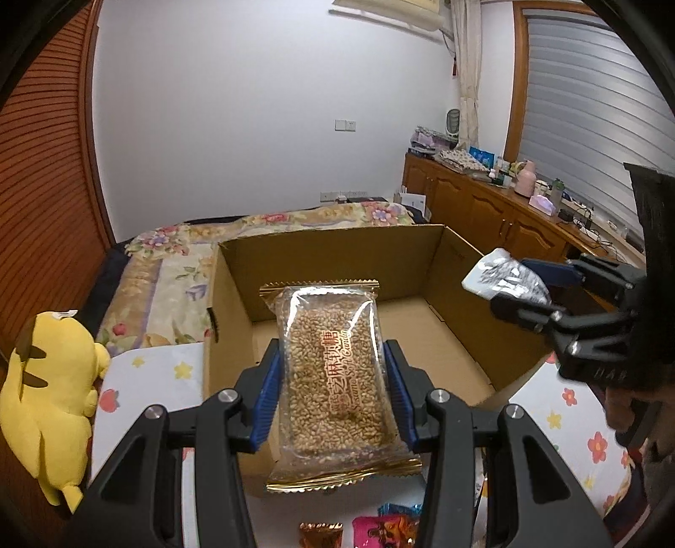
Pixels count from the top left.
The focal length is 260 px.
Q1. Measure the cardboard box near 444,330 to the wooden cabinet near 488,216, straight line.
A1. A string stretched from the cardboard box near 444,330 to the wooden cabinet near 488,216 would measure 1.36 meters.

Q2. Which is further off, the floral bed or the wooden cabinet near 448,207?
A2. Ranking the floral bed and the wooden cabinet near 448,207 by depth, the farther comes out as the wooden cabinet.

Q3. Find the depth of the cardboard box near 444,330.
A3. Along the camera's viewing axis, the cardboard box near 444,330 is 0.34 meters out.

